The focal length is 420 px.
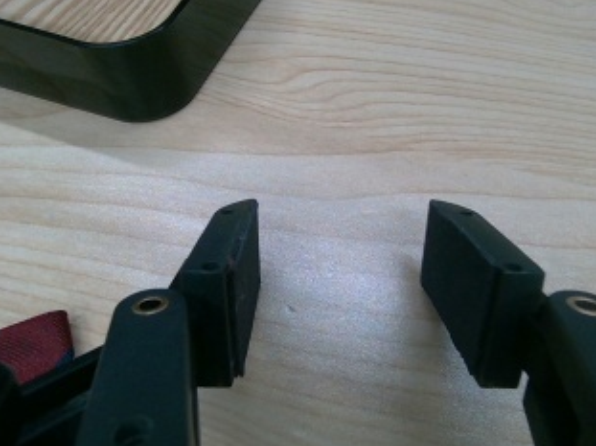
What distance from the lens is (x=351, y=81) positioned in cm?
14.5

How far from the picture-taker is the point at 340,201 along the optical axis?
121 millimetres

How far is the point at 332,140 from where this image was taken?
0.434ft

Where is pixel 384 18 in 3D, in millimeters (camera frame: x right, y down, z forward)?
(34, -81, 163)

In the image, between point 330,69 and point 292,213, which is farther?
point 330,69

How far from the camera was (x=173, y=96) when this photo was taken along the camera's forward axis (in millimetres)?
132

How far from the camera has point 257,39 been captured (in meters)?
0.157

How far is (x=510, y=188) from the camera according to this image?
0.402ft

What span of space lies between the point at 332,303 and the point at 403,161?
51 millimetres

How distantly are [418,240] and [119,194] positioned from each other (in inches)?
3.44

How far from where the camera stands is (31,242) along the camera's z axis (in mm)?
116

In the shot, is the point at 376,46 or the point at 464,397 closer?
the point at 464,397

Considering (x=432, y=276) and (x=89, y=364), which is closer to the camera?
(x=89, y=364)

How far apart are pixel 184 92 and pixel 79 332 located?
0.255 feet

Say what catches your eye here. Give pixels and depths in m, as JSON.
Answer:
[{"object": "red cloth", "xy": [18, 339], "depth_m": 0.091}]

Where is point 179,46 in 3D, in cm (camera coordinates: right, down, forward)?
(-3.5, -5.2, 12.2)

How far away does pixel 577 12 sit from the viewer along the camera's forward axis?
16.3 cm

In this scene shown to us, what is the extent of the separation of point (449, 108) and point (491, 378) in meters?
0.095
